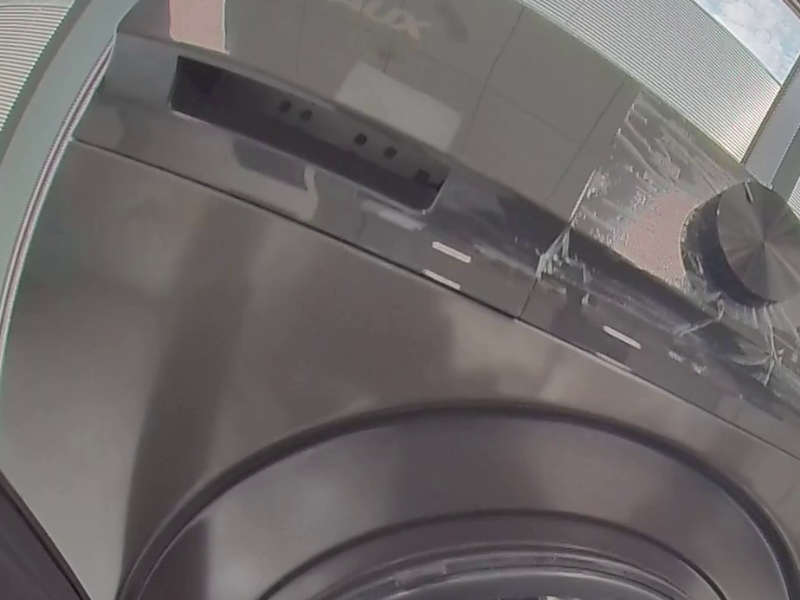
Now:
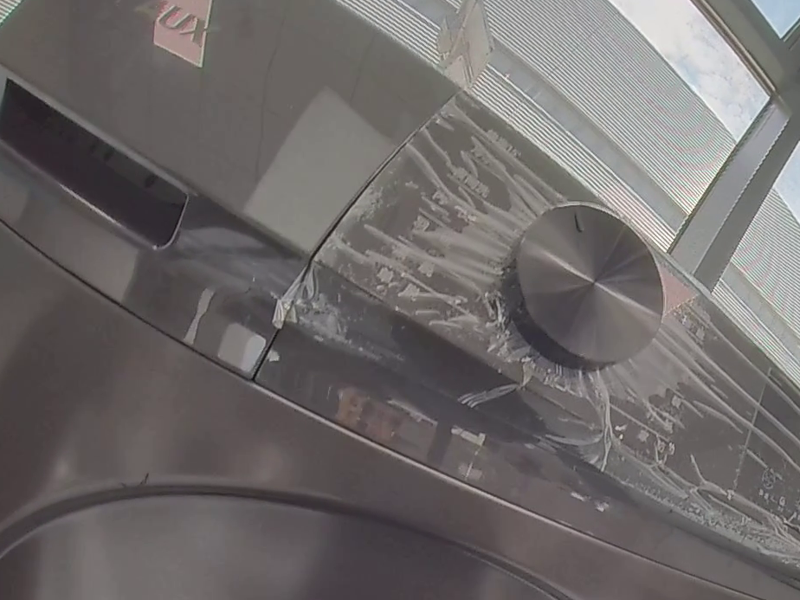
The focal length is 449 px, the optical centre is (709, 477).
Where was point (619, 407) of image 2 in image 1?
[778, 335]
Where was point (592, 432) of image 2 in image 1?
[762, 355]
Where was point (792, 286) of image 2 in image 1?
out of view
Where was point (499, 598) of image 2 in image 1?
[686, 488]
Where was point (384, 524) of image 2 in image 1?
[612, 429]
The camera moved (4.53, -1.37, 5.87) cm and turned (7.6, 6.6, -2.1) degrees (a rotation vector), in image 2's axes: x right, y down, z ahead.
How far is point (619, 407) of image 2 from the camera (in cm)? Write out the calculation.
Match in image 1: (778, 335)
Lens distortion: small
Without the rotation = (778, 335) rotated by (-7.6, -6.6, 2.1) degrees = (728, 401)
Disparity in x = 728 - 619 = 109 px
Pixels from centre = 728 - 709 = 19 px
Depth = (focal length * move right - pixels from centre * move ahead) / disparity = (449 * 4.53 - 19 * 5.87) / 109 = (2033.97 - 111.53) / 109 = 1922.44 / 109 = 17.6 cm
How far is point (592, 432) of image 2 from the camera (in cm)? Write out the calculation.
Match in image 1: (762, 355)
Lens distortion: small
Without the rotation = (762, 355) rotated by (-7.6, -6.6, 2.1) degrees = (712, 419)
Disparity in x = 712 - 592 = 120 px
Pixels from centre = 712 - 709 = 3 px
Depth = (focal length * move right - pixels from centre * move ahead) / disparity = (449 * 4.53 - 3 * 5.87) / 120 = (2033.97 - 17.61) / 120 = 2016.36 / 120 = 16.8 cm
